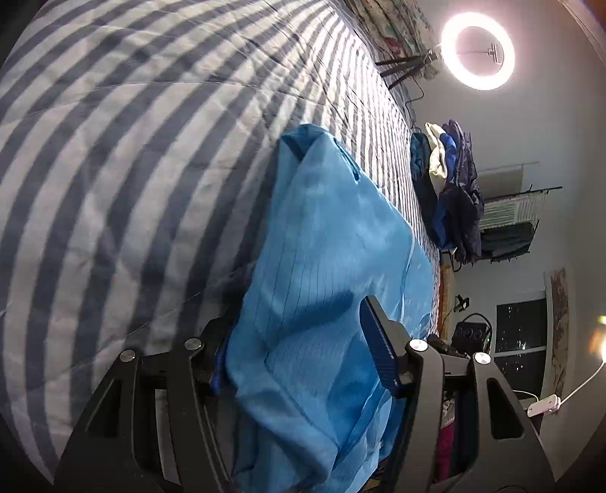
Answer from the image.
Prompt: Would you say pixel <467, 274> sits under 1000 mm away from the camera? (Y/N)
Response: N

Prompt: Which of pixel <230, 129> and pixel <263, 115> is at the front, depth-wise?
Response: Pixel <230, 129>

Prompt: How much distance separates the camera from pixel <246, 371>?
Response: 83 mm

